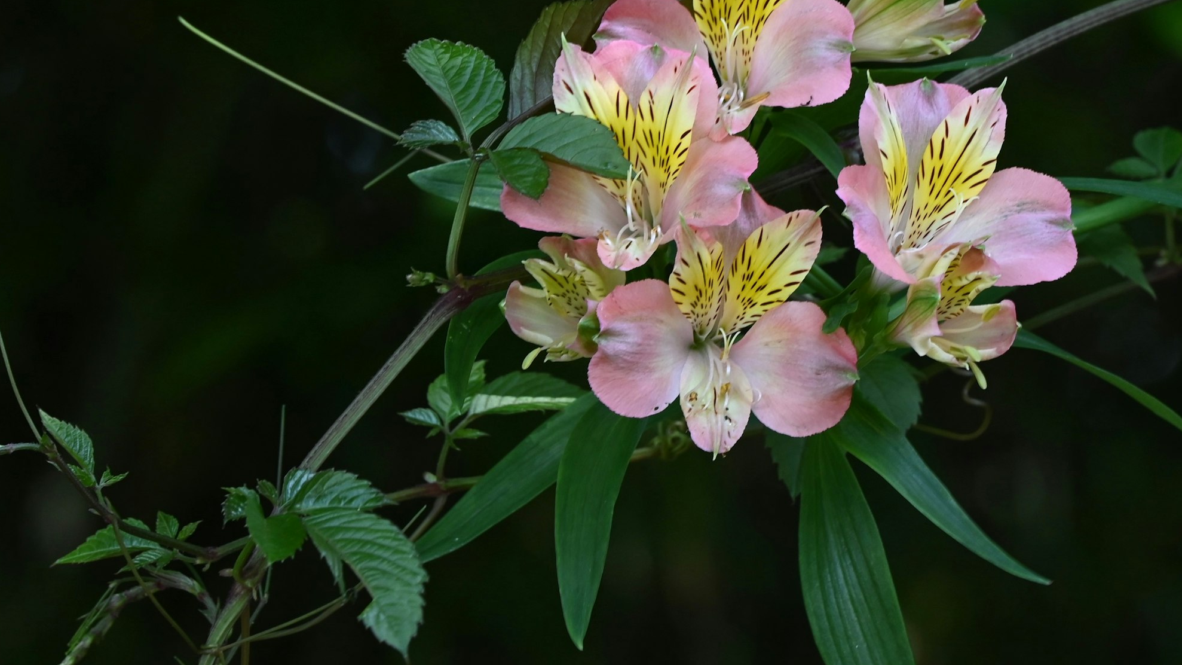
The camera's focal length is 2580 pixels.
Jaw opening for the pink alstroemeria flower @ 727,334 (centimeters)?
About 4.7 cm

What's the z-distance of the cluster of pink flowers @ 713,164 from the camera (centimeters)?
About 50.5 cm

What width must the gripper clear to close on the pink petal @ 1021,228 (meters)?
About 0.024 m

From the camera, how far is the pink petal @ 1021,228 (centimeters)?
About 52.1 cm

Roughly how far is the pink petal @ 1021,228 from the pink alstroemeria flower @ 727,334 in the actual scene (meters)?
About 0.064 m

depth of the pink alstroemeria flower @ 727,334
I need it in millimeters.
About 512 mm

